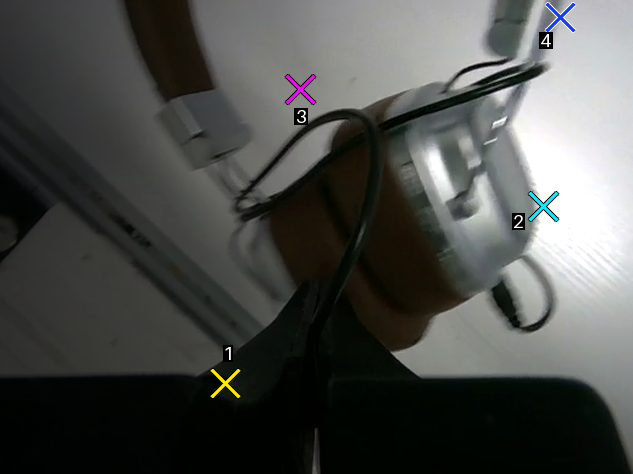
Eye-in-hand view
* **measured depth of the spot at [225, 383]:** 2.9 inches
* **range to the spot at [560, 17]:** 14.0 inches
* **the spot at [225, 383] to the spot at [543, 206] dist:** 13.6 inches
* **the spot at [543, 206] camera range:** 14.1 inches
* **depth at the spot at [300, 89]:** 14.7 inches
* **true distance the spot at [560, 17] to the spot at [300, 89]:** 8.2 inches
